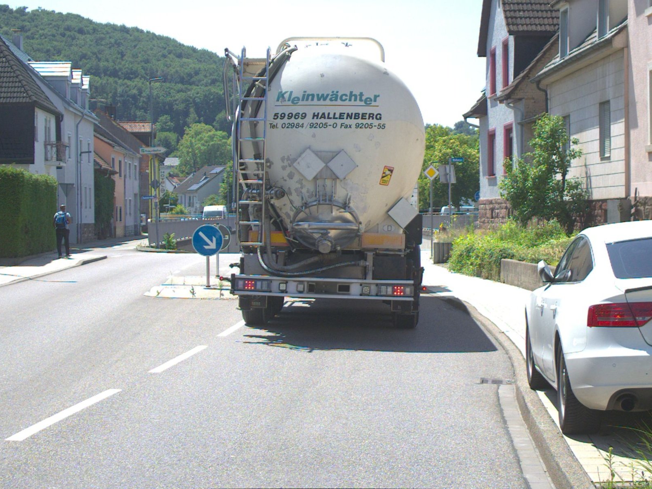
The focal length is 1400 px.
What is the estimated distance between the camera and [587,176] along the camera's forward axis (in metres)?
36.3

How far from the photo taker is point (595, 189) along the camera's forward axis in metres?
35.4

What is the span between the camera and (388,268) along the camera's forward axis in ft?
57.1

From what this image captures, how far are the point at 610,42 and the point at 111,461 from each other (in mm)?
26845

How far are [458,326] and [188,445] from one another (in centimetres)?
1185

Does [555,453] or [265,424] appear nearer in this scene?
[555,453]

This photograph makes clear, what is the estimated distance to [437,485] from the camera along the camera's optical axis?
8223 mm

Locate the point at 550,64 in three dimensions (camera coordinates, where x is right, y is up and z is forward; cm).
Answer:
(700, 556, 4364)

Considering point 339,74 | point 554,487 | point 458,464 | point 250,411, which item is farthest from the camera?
point 339,74

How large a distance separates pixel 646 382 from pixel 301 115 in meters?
9.55

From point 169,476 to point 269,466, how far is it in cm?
68

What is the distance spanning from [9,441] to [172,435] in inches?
44.1

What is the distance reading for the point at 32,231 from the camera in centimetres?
4147

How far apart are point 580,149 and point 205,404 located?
27427 mm

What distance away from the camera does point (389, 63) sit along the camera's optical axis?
57.3 ft

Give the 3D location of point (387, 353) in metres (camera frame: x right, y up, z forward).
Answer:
(0.72, -1.27, 16.48)

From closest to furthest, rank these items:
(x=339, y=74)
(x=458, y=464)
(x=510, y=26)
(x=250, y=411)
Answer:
(x=458, y=464), (x=250, y=411), (x=339, y=74), (x=510, y=26)

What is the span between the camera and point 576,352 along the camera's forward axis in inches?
344

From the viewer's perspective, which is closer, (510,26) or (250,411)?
(250,411)

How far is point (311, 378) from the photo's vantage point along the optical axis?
45.2ft

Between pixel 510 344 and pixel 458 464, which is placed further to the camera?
pixel 510 344

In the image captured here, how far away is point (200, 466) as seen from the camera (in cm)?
866

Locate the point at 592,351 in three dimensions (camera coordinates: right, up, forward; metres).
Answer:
(1.63, -0.65, 8.54)
